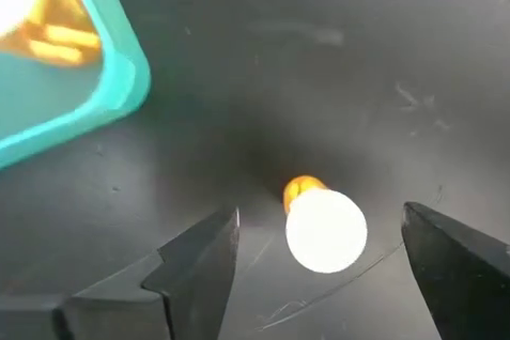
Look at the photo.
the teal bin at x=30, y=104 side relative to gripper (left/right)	left
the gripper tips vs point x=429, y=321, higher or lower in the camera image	higher
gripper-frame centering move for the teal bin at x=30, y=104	13.4cm left and 2.5cm up
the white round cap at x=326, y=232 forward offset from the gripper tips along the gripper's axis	1.2cm
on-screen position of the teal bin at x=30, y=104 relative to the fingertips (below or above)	above
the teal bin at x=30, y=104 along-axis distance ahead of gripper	6.4cm
